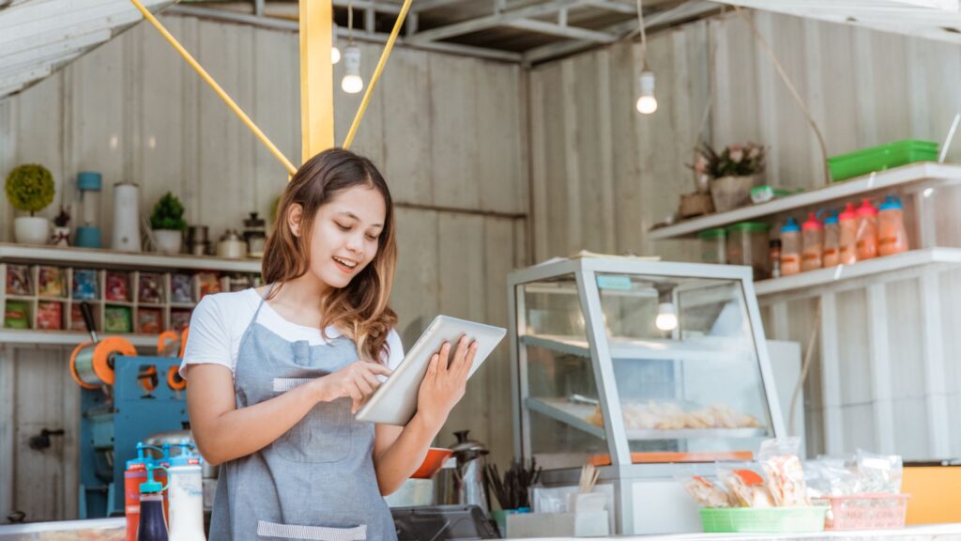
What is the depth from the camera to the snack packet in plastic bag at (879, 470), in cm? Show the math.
Opposite edges: (856, 468), (903, 468)
Real span parallel to the image plane ≈ 15.9 cm
Span in the image = 903 - 856 = 47 px
Focal length ≈ 1280 px
Depth = focal length × real span / span in the image = 1280 × 15.9 / 47 = 433.0 cm
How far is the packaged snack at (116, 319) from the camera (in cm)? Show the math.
Opposite edges: (104, 320), (132, 320)
Real span parallel to the image plane ≈ 16.3 cm
Span in the image = 132 - 104 = 28 px
Depth = focal length × real span / span in the image = 1280 × 16.3 / 28 = 745.1 cm
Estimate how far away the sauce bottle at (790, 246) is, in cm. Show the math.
Opposite edges: (790, 217), (790, 275)
Real span parallel to the image plane ≈ 30.9 cm
Span in the image = 275 - 217 = 58 px
Depth = focal length × real span / span in the image = 1280 × 30.9 / 58 = 681.9 cm
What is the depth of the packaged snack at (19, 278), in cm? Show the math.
Opposite edges: (19, 264), (19, 295)
Real span parallel to the image plane ≈ 17.0 cm
Span in the image = 295 - 264 = 31 px
Depth = focal length × real span / span in the image = 1280 × 17.0 / 31 = 701.9 cm
